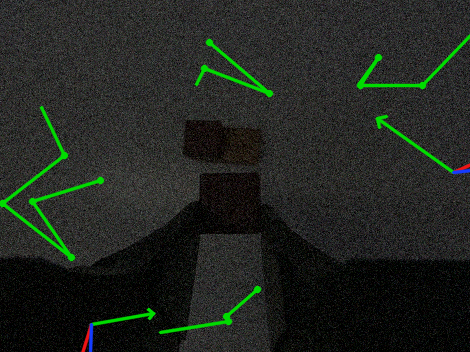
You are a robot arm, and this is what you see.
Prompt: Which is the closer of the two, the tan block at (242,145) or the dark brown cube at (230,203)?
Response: The dark brown cube.

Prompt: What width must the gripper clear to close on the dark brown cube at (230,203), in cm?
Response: About 3.0 centimetres.

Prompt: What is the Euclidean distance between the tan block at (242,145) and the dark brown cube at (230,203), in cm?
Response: About 11.0 centimetres.

